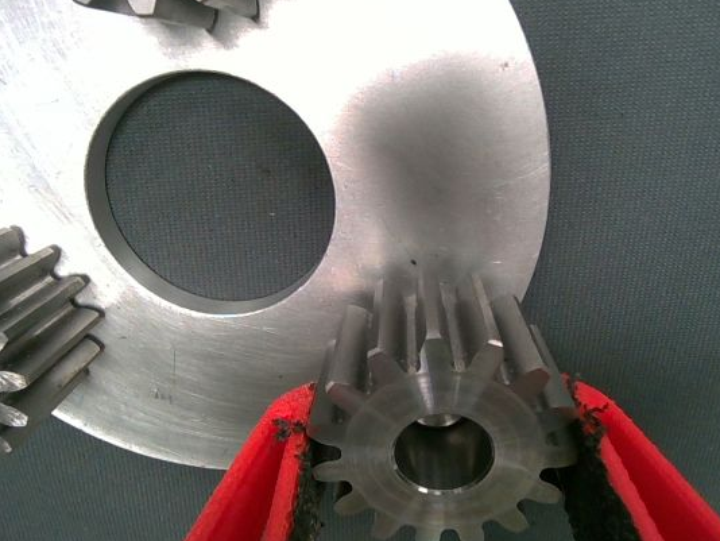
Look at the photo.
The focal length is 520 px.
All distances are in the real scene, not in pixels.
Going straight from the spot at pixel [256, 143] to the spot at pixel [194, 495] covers 9.4 centimeters.
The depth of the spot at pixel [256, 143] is 10.5 centimeters.
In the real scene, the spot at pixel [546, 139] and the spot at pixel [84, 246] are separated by 9.5 centimeters, point to point.
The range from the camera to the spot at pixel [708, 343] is 11.6 centimeters.
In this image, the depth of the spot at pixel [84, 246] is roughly 10.8 centimeters.
